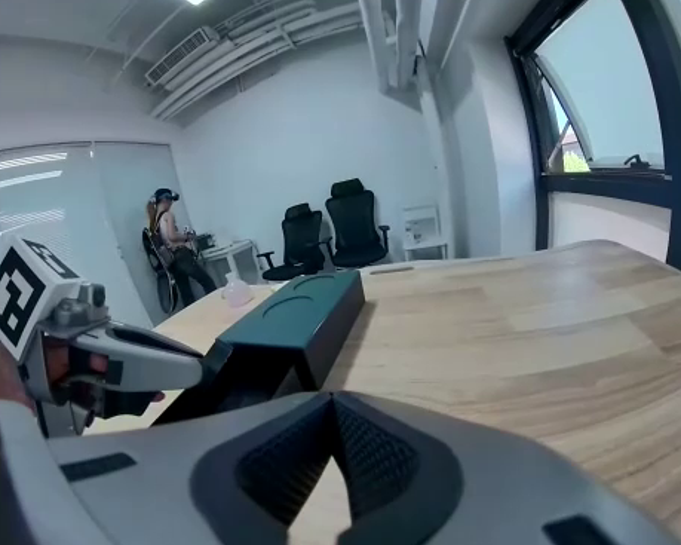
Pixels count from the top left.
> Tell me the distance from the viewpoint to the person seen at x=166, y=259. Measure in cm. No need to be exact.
It's roughly 199 cm from the lens.
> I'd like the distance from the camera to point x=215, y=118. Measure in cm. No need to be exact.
Around 239 cm.
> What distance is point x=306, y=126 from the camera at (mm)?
I'd estimate 2261 mm.
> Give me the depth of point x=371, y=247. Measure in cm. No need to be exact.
Looks like 226 cm.
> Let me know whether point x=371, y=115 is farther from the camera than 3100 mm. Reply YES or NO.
NO.
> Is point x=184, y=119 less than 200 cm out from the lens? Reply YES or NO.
NO.
